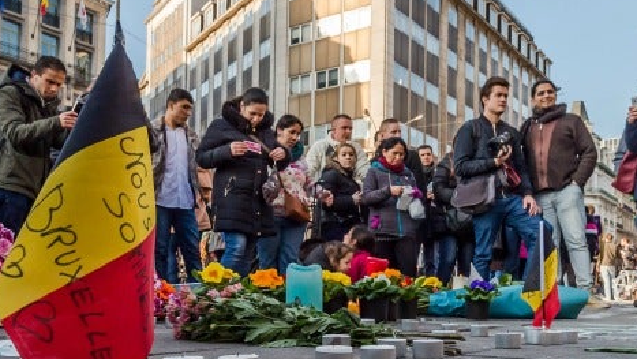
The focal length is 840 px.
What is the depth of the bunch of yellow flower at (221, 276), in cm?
424.6
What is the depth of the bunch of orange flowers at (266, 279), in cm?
473.8
